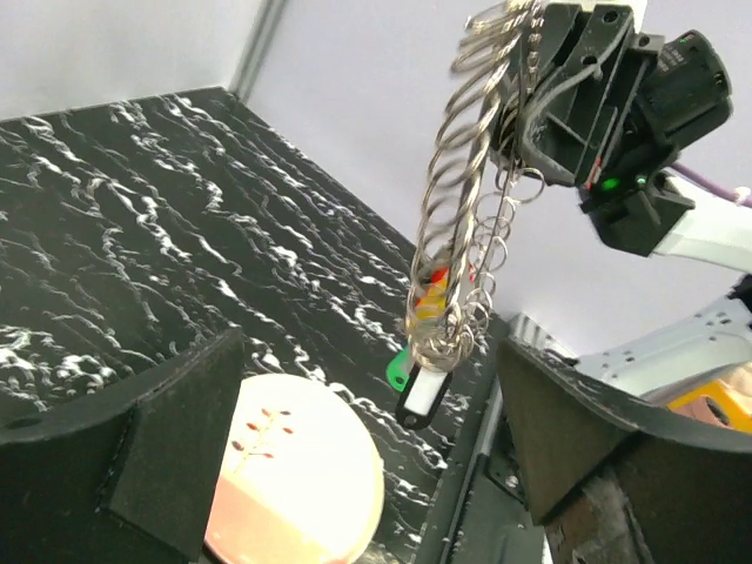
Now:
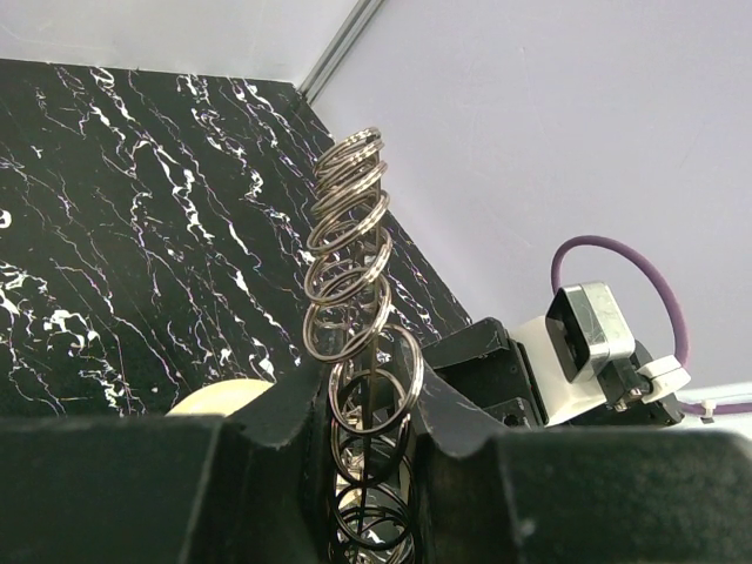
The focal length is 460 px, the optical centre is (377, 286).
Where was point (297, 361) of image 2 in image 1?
[298, 349]
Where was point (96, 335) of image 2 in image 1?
[111, 370]
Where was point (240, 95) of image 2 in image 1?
[175, 111]
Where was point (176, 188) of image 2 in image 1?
[142, 217]
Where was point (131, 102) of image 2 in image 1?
[73, 144]
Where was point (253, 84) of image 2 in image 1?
[184, 96]
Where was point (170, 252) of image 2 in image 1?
[154, 278]
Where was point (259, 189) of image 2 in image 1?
[219, 198]
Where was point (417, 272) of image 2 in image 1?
[386, 240]
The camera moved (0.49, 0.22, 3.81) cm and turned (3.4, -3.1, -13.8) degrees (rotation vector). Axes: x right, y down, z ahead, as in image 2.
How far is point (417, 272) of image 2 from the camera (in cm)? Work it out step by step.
Match in image 1: (386, 240)
Lens distortion: small
Corrected for the turn = (386, 240) rotated by (-3.4, 3.1, 13.8) degrees = (418, 274)
Parallax in y = 274 - 272 = 2 px, too small to triangulate
Depth by eye ≈ 80.8 cm
